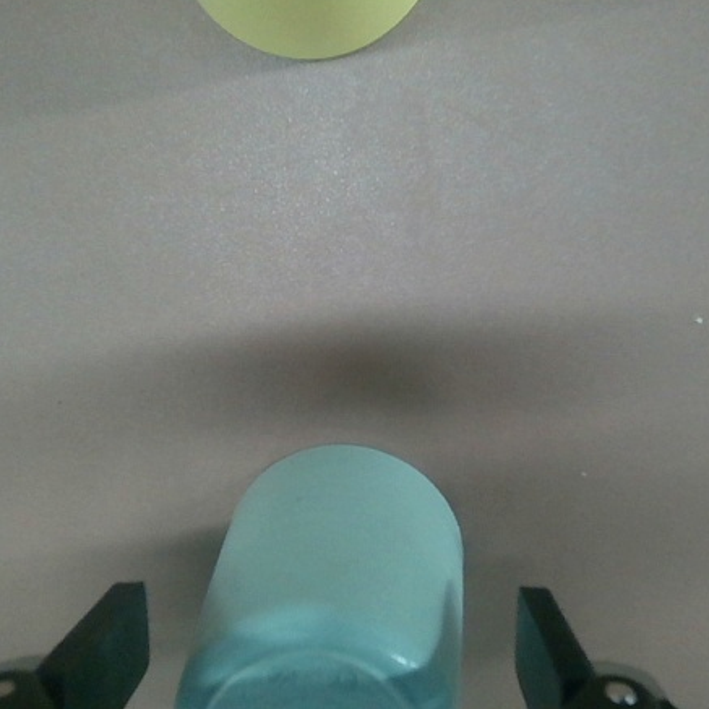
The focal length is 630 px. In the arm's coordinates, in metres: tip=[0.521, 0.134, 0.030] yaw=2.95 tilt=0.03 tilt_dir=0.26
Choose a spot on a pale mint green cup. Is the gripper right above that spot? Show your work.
Pale mint green cup: pixel (328, 623)
Where the gripper would land: (339, 602)
Error right in the image ≈ 0.003 m
Error up in the image ≈ 0.021 m (measured in the arm's xy plane; from this camera angle, the point appears below the landing spot)
Image right, in the arm's axes = (cos(yaw), sin(yaw)) = (cos(2.95), sin(2.95)) = (-0.982, 0.190)
Image up, in the arm's axes = (-sin(yaw), cos(yaw)) = (-0.190, -0.982)
Move = error right * image right + error up * image up = 0.003 * (-0.982, 0.190) + 0.021 * (-0.190, -0.982) = (-0.007, -0.020) m
Goal = tip + move = (0.521, 0.134) + (-0.007, -0.020) = (0.514, 0.114) m
Distance to move = sqrt((-0.007)^2 + (-0.020)^2) = 0.021 m
Lined up (within 0.02 m)? 0.021 >= 0.02, so no
